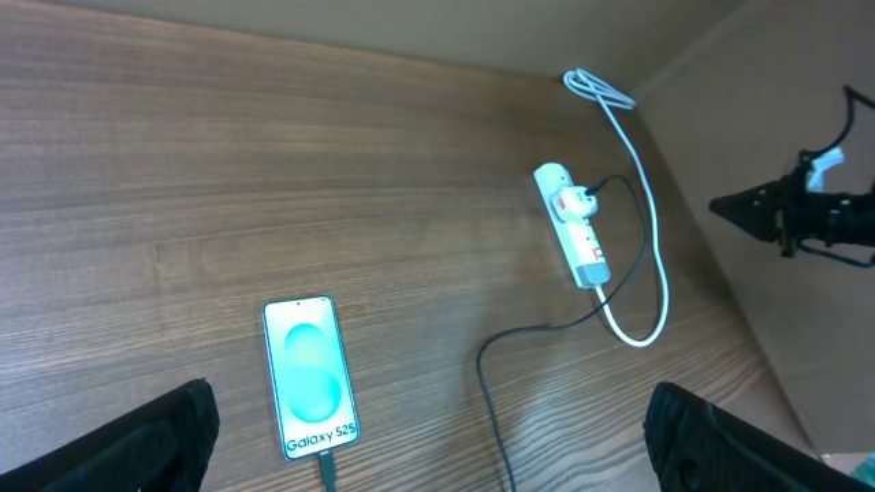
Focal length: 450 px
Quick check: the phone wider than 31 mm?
Yes.
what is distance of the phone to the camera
Its depth is about 410 mm.
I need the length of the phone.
It measures roughly 145 mm.
